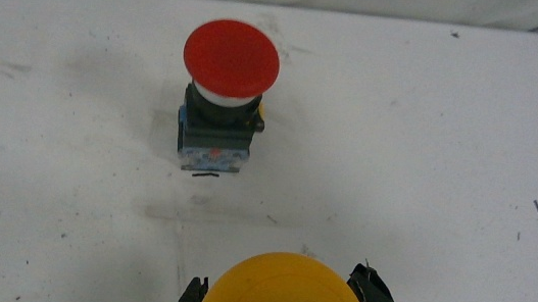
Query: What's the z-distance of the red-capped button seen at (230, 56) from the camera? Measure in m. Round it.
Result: about 0.16 m
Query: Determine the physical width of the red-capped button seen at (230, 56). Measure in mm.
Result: about 37 mm
